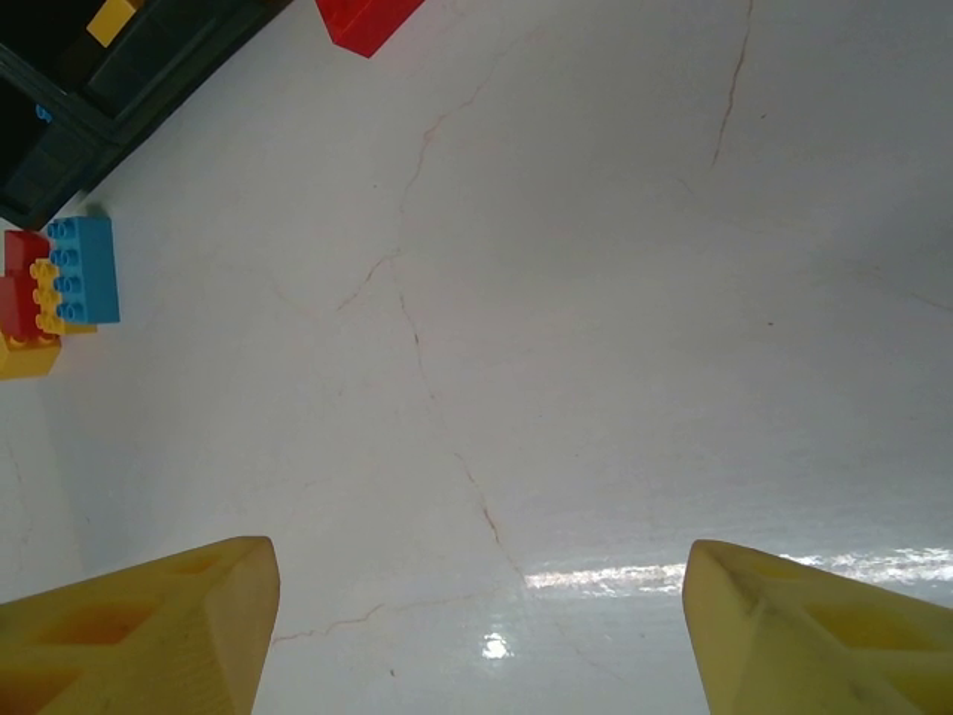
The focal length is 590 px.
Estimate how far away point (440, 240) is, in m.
0.217
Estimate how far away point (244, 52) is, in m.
0.265
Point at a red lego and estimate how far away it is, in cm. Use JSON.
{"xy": [362, 26], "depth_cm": 20.8}
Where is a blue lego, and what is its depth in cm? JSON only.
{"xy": [81, 239], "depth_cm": 34.0}
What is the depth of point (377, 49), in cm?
22.2
